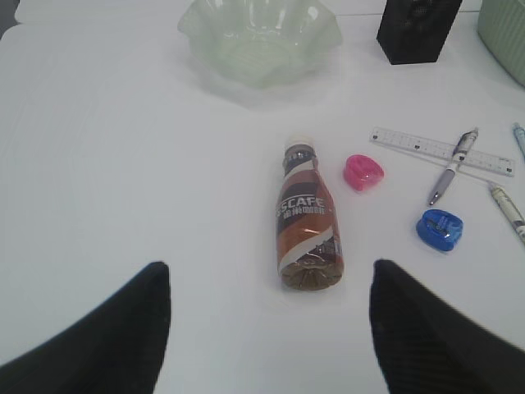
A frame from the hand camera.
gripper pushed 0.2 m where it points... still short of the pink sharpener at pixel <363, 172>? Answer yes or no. yes
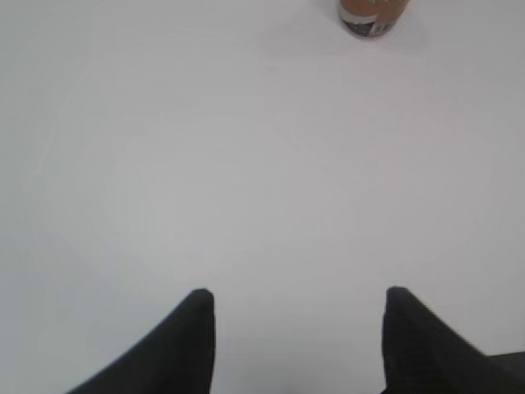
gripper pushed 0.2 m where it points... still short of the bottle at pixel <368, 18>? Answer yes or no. yes
